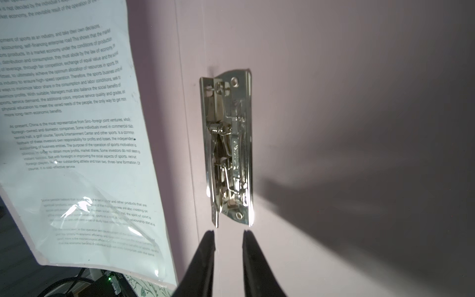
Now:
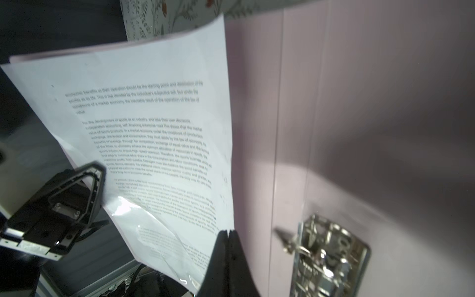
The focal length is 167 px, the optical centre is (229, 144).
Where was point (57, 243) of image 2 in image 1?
out of view
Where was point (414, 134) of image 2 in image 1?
out of view
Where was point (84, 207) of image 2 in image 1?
out of view
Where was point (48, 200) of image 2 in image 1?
out of view
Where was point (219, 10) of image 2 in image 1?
out of view
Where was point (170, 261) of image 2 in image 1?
[77, 229]
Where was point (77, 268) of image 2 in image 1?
out of view
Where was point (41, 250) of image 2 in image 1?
out of view
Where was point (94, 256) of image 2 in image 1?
out of view
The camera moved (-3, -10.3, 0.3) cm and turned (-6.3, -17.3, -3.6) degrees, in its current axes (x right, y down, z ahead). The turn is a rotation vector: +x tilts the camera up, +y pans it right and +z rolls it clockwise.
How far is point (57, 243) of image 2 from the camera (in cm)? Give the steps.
Same point in image 1: out of view, so can't triangulate
Depth by eye ≈ 19.6 cm
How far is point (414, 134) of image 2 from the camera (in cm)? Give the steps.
Same point in image 1: out of view, so can't triangulate
Depth by eye ≈ 5.9 cm
